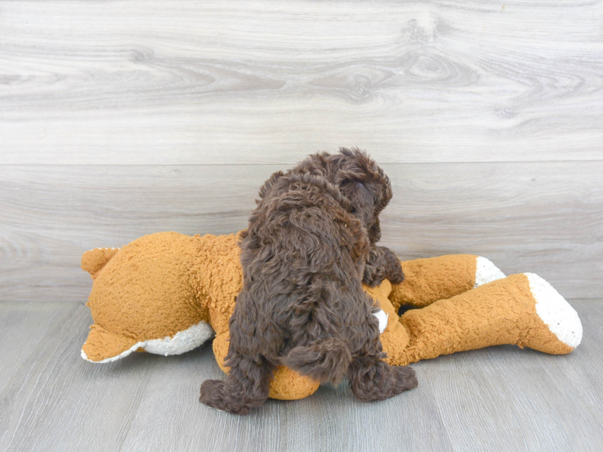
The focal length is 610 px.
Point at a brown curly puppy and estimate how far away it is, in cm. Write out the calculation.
Pixel: (311, 285)
Opposite edges: (248, 411), (343, 148)
Apparent size = √((343 - 248)² + (411 - 148)²) = 280 px
True size ≈ 31.2 cm
Distance = focal length × true size / apparent size = 610 × 31.2 / 280 = 68.0 cm
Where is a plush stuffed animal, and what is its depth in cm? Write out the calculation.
Pixel: (208, 288)
Opposite edges: (89, 298), (576, 316)
Apparent size = √((576 - 89)² + (316 - 298)²) = 487 px
True size ≈ 63.4 cm
Distance = focal length × true size / apparent size = 610 × 63.4 / 487 = 79.4 cm
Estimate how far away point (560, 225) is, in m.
0.933
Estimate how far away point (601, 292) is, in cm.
97.6
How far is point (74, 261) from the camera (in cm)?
94.8
